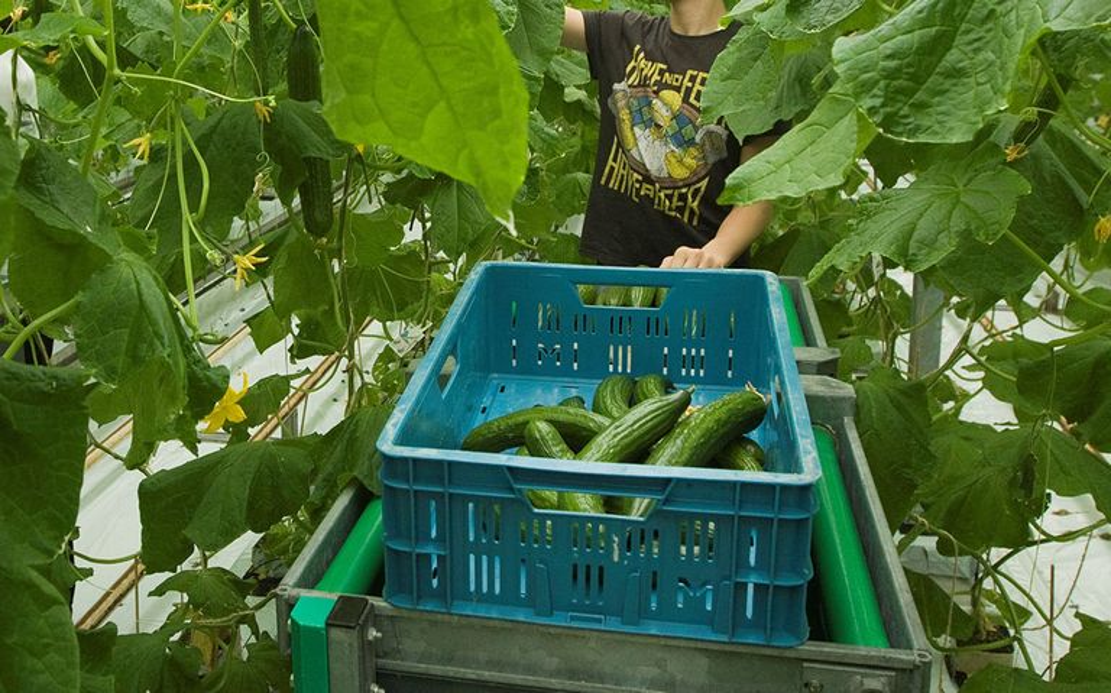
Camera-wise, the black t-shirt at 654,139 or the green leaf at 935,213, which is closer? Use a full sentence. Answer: Checking the black t-shirt at 654,139 against the green leaf at 935,213, the one with less depth is the green leaf.
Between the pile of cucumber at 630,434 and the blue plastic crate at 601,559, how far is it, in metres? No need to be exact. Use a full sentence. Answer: A string stretched from the blue plastic crate at 601,559 to the pile of cucumber at 630,434 would measure 0.3 meters.
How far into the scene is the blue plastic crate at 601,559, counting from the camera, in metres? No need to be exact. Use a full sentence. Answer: Seen from the camera, the blue plastic crate at 601,559 lies at a depth of 1.8 meters.
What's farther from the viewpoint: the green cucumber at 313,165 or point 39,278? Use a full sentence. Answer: From the camera's viewpoint, the farther of the green cucumber at 313,165 and point 39,278 is the green cucumber at 313,165.
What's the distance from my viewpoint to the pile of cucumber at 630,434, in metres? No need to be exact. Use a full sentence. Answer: The pile of cucumber at 630,434 is at a depth of 2.1 meters.
